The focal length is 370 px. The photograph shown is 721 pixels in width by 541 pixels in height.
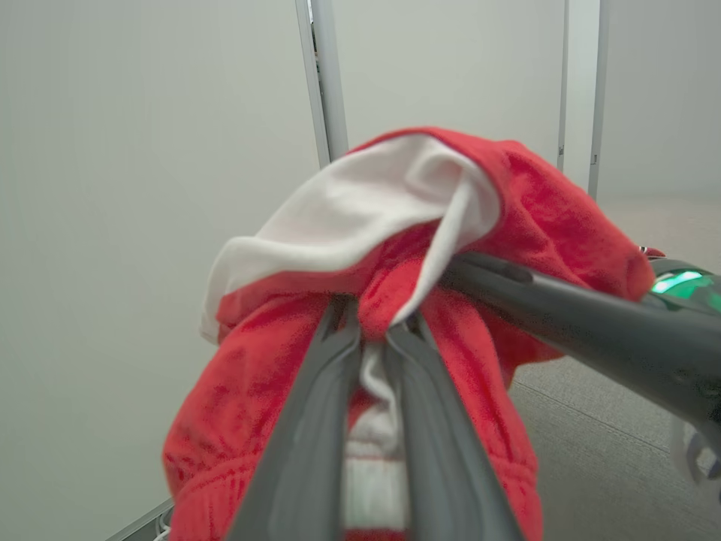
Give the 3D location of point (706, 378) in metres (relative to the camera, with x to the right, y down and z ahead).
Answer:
(0.076, 0.024, 0.075)

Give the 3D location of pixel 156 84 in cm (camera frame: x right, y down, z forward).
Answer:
(-29.4, -26.9, 53.1)

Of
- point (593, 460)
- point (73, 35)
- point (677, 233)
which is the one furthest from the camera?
point (677, 233)

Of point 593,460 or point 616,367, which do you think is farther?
point 593,460

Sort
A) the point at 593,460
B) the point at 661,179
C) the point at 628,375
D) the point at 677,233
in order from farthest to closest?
the point at 661,179 > the point at 677,233 > the point at 593,460 > the point at 628,375

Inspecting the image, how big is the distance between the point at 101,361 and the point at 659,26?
156.6cm

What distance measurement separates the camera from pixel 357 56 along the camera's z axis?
2.383ft

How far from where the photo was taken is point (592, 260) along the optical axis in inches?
3.89

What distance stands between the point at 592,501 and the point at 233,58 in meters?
0.764

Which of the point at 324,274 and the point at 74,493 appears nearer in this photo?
the point at 324,274

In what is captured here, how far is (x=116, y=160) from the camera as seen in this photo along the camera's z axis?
0.522 meters

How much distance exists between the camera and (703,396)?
7.6 cm

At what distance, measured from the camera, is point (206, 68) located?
56.6 centimetres

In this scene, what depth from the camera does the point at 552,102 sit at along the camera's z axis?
4.157 feet

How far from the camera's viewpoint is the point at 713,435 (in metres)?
0.078

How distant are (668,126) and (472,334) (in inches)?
54.97

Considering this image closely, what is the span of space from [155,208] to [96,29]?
0.796 feet

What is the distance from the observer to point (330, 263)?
0.291ft

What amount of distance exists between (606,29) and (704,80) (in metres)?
0.326

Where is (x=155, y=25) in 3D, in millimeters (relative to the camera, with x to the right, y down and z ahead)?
(-290, -345, 511)

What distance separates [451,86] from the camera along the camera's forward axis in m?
0.920

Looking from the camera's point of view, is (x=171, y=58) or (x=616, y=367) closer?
(x=616, y=367)

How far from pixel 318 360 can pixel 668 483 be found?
415mm
